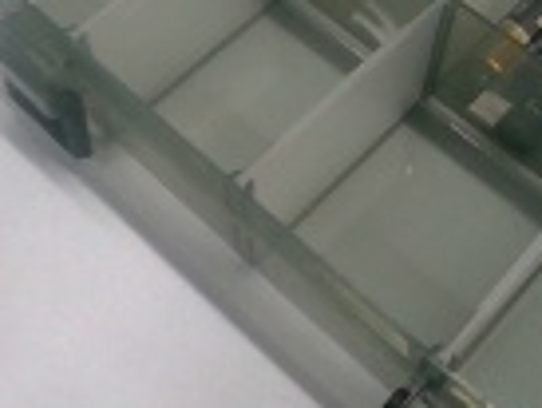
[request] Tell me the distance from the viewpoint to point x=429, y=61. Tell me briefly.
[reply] The depth of point x=429, y=61 is 198 millimeters.
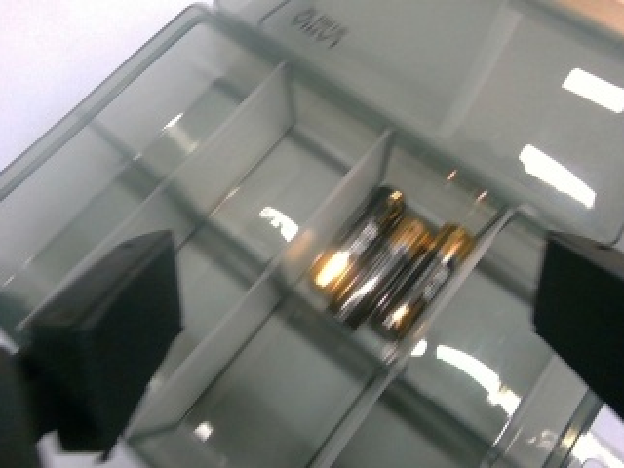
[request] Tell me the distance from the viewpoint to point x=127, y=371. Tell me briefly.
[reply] The depth of point x=127, y=371 is 69 millimeters.
